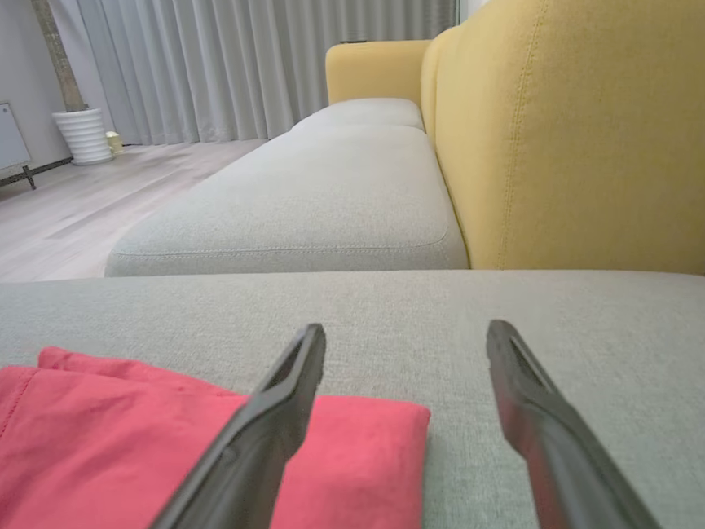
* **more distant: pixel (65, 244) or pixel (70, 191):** pixel (70, 191)
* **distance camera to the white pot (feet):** 10.6
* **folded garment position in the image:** (121, 441)
